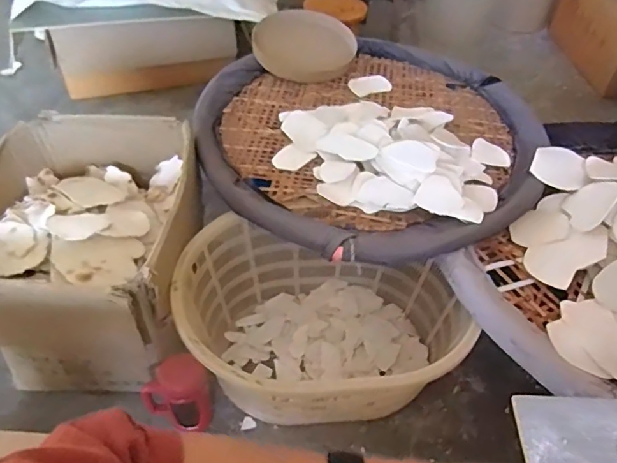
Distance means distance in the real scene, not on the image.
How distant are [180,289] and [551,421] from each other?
0.667 m

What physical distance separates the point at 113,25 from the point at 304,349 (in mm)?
1272

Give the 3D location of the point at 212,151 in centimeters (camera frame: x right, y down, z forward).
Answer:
(-22.1, -18.4, 118.7)

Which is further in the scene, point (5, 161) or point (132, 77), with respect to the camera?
point (132, 77)

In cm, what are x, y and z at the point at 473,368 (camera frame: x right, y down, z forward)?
(38.2, 31.7, 116.0)

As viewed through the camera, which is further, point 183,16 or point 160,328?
point 183,16

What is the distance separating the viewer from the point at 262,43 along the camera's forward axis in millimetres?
1445

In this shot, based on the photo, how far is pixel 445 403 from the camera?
1076 mm

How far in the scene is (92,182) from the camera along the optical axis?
1.224 metres

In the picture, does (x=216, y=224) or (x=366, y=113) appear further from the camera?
(x=366, y=113)

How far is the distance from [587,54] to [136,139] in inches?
65.20

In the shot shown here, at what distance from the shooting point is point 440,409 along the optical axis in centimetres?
107.5

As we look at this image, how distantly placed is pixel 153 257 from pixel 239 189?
0.264 m

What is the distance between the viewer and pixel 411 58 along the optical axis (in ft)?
4.888

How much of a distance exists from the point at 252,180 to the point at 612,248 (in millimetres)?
734

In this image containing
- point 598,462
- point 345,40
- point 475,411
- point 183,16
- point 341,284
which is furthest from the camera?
point 183,16

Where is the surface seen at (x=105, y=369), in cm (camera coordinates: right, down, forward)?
(-41.3, 28.2, 103.8)

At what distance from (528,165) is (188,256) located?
0.767m

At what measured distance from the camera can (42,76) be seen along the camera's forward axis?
2.007 m

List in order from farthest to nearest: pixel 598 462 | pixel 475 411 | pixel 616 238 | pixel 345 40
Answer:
pixel 345 40, pixel 475 411, pixel 616 238, pixel 598 462

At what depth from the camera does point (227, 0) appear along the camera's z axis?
1710 mm

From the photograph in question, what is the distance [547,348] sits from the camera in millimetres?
847

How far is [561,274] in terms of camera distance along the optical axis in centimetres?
93.9
